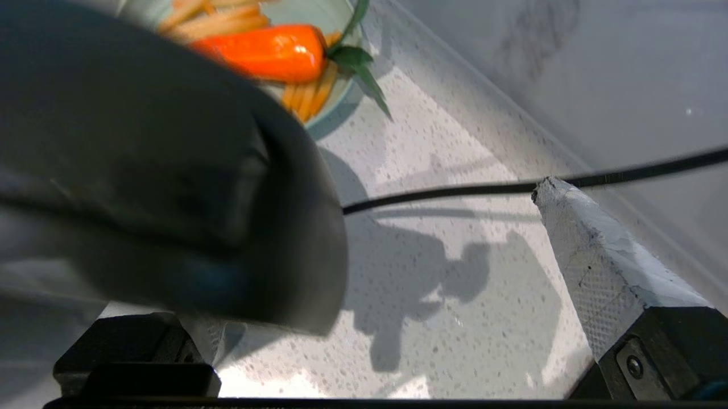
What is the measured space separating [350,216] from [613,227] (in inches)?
8.37

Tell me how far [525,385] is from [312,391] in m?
0.148

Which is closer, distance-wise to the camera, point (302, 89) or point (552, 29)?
point (552, 29)

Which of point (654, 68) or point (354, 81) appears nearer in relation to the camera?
point (654, 68)

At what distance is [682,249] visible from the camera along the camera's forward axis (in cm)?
26.0

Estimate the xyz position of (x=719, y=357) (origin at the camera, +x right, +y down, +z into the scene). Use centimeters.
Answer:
(6.1, 2.6, 6.3)

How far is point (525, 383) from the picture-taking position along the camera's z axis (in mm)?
255

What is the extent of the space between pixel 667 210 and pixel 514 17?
0.551ft

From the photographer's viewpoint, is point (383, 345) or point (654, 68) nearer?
point (654, 68)

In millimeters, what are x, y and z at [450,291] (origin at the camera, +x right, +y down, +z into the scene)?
(64, 62, 274)

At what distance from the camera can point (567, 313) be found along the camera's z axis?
0.275m

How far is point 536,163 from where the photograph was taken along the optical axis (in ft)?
0.961

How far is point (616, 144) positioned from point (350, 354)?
231 millimetres

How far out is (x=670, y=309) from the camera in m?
0.071

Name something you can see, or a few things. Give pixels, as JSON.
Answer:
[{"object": "kettle", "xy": [148, 171]}, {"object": "plugged cord", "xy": [454, 190]}]

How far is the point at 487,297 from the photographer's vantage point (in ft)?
0.900

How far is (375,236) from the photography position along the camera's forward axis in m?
0.287

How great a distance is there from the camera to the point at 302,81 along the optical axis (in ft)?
1.034
